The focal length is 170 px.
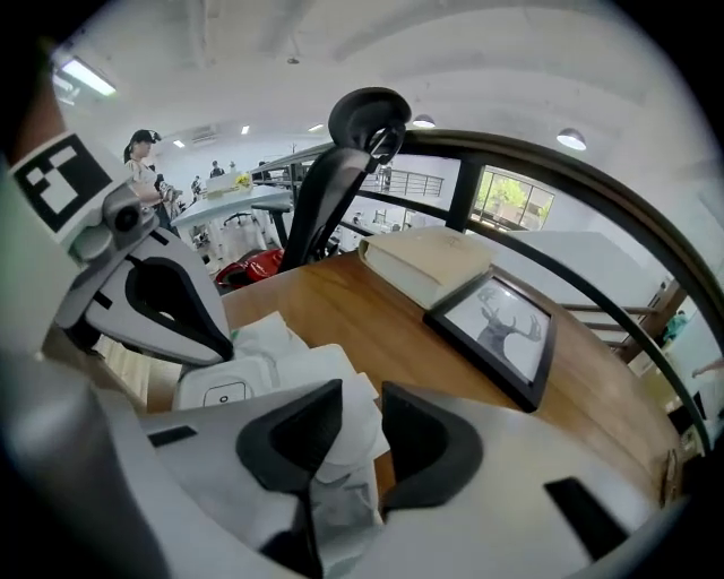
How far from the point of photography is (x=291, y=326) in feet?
0.588

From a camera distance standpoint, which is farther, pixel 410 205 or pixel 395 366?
pixel 410 205

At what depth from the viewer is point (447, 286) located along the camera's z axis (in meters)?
0.196

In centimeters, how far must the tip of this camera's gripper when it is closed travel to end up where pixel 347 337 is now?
6.8

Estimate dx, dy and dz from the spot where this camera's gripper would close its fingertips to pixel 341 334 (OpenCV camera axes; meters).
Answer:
(-0.014, -0.013, 0.069)

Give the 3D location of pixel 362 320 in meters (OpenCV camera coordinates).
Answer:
(0.002, 0.028, 0.192)

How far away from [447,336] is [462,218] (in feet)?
1.294

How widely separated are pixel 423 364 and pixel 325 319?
0.114 m

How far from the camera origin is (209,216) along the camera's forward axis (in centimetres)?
77.5

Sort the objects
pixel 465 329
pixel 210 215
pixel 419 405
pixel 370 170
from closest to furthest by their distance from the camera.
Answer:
pixel 419 405
pixel 465 329
pixel 370 170
pixel 210 215

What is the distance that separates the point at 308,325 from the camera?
0.597 feet

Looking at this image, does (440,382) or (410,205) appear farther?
(410,205)

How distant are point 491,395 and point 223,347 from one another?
0.229m

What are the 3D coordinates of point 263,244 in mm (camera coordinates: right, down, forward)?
(-1326, -687, 2079)

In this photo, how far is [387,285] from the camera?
24.4 centimetres

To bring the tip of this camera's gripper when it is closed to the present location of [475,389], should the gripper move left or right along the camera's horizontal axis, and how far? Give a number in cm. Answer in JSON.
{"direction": "right", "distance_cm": 11.3}

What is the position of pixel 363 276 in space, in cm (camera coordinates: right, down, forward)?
(0.4, -2.9, 26.0)

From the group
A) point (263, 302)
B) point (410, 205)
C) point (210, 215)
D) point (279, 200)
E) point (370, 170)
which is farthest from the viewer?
point (279, 200)

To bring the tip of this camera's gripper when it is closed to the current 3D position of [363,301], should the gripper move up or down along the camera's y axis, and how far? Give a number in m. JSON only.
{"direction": "up", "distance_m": 0.046}

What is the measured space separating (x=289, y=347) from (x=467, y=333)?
178 mm

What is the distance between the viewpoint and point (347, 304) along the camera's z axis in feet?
0.691

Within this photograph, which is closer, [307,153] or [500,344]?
[500,344]

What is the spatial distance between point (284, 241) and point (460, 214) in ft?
2.799

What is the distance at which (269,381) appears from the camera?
0.328 feet

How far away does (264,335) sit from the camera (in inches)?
4.95

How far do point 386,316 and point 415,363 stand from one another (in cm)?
6.5

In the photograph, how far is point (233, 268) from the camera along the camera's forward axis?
0.703m
